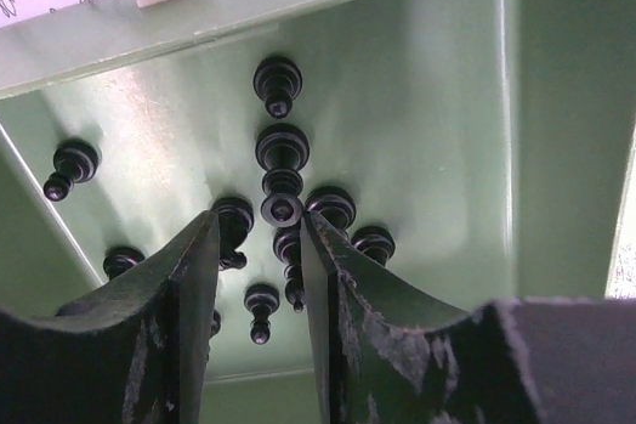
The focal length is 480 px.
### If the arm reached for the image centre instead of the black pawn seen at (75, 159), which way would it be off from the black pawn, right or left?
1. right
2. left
1. right

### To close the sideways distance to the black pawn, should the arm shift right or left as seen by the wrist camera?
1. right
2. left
2. left

